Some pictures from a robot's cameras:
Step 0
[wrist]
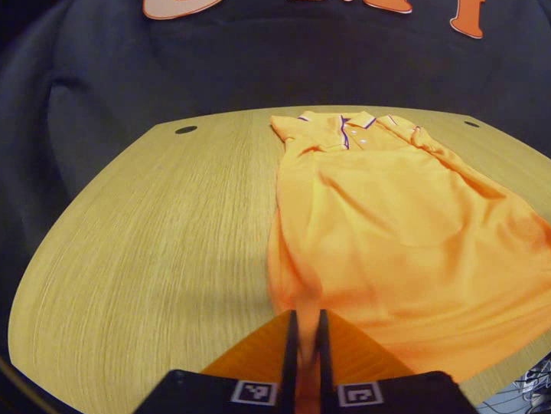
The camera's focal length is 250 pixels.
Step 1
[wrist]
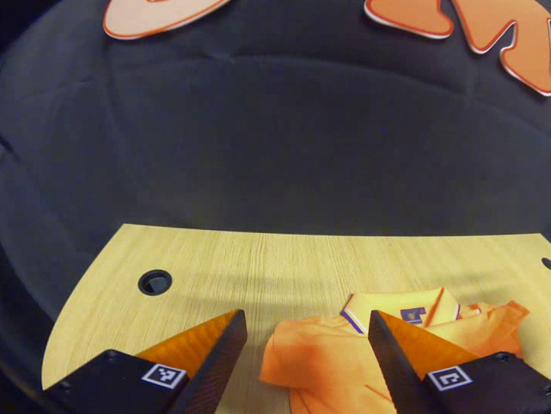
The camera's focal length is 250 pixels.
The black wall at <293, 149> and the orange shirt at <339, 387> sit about 13 in from each other.
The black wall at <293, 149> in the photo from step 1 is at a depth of 13 in.
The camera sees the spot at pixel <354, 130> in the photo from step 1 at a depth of 12 in.
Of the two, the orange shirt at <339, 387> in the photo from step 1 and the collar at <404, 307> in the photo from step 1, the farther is the collar.
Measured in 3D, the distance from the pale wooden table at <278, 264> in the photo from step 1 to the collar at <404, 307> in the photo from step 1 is 8 in.
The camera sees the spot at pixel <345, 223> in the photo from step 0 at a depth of 9 in.
